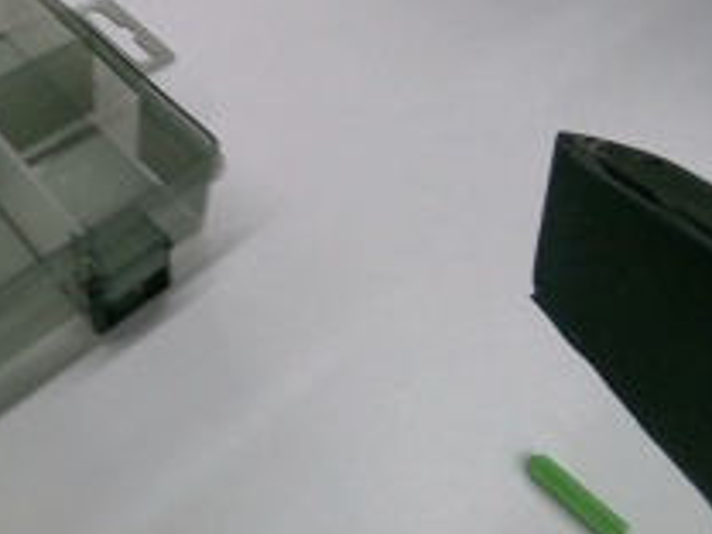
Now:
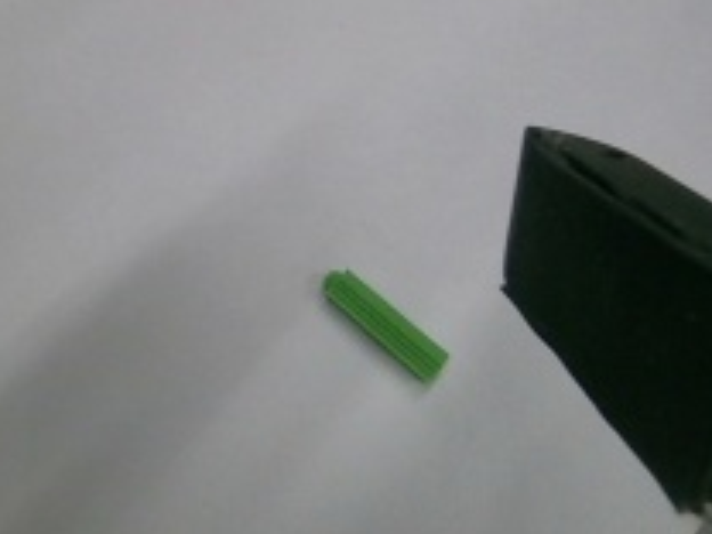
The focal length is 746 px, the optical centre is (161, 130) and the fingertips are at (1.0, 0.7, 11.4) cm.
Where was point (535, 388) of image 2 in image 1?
out of view
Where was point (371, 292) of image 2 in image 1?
[566, 474]
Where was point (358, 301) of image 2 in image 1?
[557, 480]
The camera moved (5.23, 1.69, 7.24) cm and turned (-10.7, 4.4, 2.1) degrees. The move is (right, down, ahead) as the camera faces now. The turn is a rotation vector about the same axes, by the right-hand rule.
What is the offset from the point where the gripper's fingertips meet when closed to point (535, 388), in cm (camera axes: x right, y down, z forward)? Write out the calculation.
Match in image 1: out of view, so can't triangulate
Depth by eye ≈ 13.7 cm
Right of the camera = (x − centre x) × depth / focal length = (535 − 161) × 13.7 / 746 = 6.9 cm
Down from the camera = (y − centre y) × depth / focal length = (388 − 130) × 13.7 / 746 = 4.7 cm
Offset = (right, down, depth) − fingertips = (6.9, 4.7, 13.7) − (1.0, 0.7, 11.4) = (5.9, 4.0, 2.3) cm
Between the fingers? no
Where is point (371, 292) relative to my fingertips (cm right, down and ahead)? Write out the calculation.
Match in image 1: (566, 474)
Lens distortion: small
Without the rotation = (566, 474) rotated by (10.7, -4.4, -2.1) degrees = (481, 295)
Shift in x = 481 − 371 = 110 px
Pixels from centre = 481 − 161 = 320 px
Depth = (focal length × move right − pixels from centre × move ahead) / shift = (746 × 5.23 − 320 × 7.24) / 110 = (3901.58 − 2316.8) / 110 = 1584.78 / 110 = 14.4 cm
Right of the camera = (x − centre x) × depth / focal length = (371 − 161) × 14.4 / 746 = 4.1 cm
Down from the camera = (y − centre y) × depth / focal length = (292 − 130) × 14.4 / 746 = 3.1 cm
Offset = (right, down, depth) − fingertips = (4.1, 3.1, 14.4) − (1.0, 0.7, 11.4) = (3.1, 2.4, 3.0) cm
Between the fingers? no
